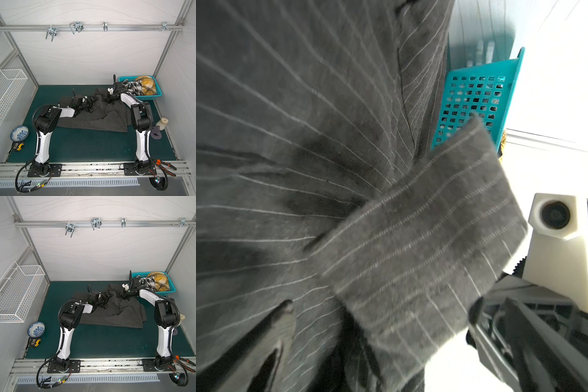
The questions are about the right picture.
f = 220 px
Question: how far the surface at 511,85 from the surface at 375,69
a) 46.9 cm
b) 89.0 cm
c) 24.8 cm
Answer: c) 24.8 cm

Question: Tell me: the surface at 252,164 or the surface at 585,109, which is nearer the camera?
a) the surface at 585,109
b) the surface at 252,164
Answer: b) the surface at 252,164

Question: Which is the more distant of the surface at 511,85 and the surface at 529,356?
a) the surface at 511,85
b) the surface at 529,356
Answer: a) the surface at 511,85

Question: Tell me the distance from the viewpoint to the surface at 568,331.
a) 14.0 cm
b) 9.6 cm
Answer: a) 14.0 cm

